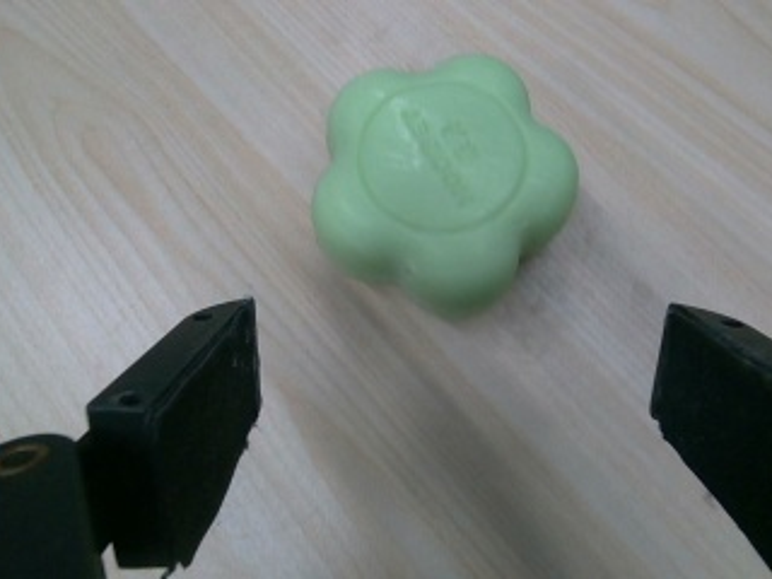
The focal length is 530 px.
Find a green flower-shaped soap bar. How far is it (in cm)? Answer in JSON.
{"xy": [445, 189], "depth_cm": 11.8}
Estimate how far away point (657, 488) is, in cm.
13.7
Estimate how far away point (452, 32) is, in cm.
16.9
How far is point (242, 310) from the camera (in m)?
0.09
